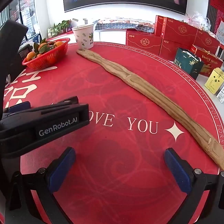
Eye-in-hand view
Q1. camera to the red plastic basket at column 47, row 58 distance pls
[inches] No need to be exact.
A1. 9 in

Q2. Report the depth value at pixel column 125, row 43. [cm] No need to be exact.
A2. 109 cm

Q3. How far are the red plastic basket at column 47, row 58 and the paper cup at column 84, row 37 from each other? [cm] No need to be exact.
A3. 13 cm

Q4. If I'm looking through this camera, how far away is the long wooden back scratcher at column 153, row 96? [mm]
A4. 148 mm

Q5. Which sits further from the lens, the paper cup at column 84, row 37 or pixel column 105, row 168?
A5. The paper cup at column 84, row 37

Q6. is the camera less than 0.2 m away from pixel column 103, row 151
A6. Yes

